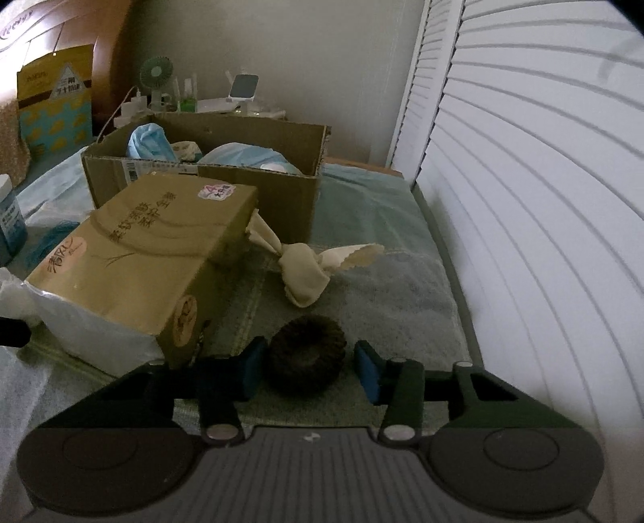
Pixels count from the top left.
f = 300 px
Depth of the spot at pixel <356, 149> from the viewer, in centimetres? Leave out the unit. 89.5
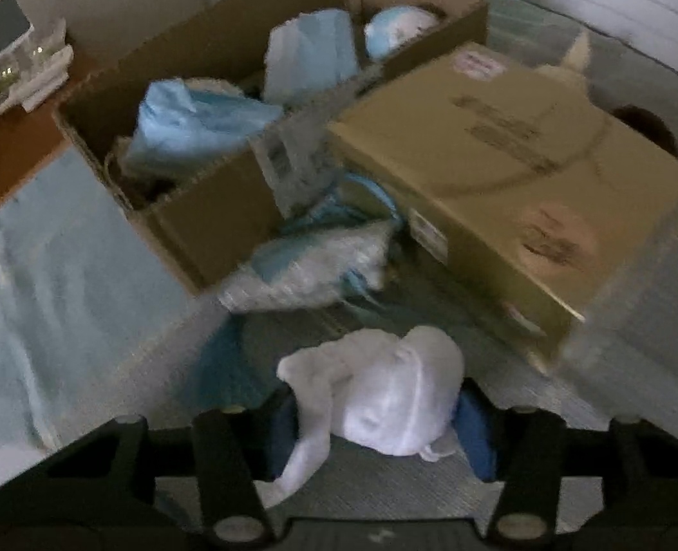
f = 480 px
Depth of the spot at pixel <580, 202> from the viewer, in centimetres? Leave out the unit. 15.2
